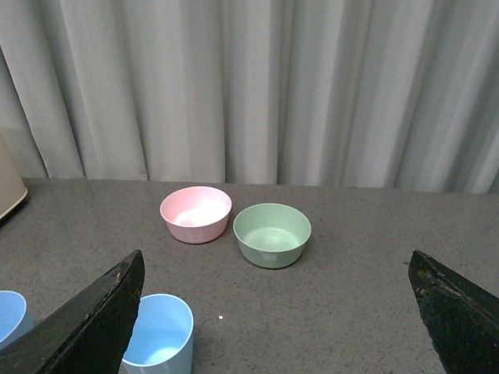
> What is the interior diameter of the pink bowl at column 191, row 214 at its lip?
~11.8 cm.
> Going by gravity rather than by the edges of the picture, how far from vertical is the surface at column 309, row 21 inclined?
~5°.
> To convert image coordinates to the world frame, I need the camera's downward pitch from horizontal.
~30°.
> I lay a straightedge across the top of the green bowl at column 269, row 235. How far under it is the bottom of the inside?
~4.3 cm.
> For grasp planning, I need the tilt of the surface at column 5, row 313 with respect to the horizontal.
~76°.
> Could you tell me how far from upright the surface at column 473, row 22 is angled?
~4°.
